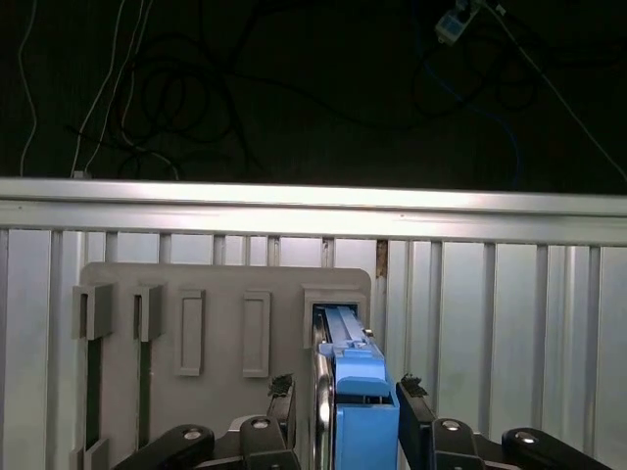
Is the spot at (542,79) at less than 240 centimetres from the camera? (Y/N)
Y
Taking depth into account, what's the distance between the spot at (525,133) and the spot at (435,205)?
~102.6 centimetres
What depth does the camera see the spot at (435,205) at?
~28.5 centimetres
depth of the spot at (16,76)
~111.9 centimetres
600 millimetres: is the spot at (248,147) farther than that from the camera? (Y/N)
Y
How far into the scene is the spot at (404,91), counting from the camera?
~110.8 centimetres
